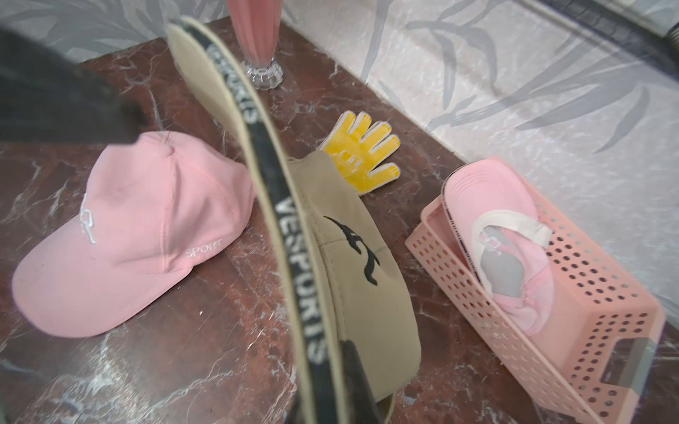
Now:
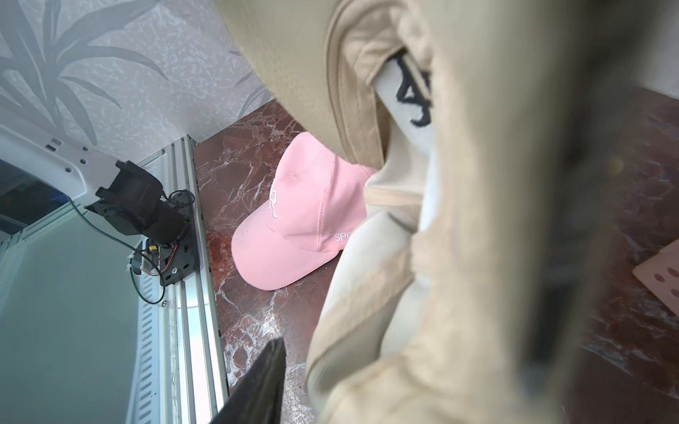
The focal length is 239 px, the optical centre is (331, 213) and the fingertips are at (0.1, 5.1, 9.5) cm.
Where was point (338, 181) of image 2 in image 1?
[183, 196]
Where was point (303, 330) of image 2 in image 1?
[155, 365]
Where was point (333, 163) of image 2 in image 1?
[174, 175]
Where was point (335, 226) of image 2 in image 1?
[185, 243]
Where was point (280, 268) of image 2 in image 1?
[112, 303]
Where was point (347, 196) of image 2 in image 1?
[196, 212]
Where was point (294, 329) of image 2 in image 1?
[142, 369]
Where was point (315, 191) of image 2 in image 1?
[153, 209]
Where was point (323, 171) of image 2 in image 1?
[162, 185]
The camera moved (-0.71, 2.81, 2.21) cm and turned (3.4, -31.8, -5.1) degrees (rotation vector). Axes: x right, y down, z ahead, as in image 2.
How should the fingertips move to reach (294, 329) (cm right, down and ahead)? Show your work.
Same point in image 1: (142, 369)
Lens distortion: small, but non-square pixels can throw off triangulation
Depth by eye ≈ 32.0 cm
Right of the camera ≈ -5.0 cm
Down from the camera ≈ 14.5 cm
From the fingertips = (right, down, depth) - fingertips = (-5.0, 14.5, 32.0) - (0.1, 5.1, 9.5) = (-5.1, 9.4, 22.5) cm
Is that point where the fingertips would close? no
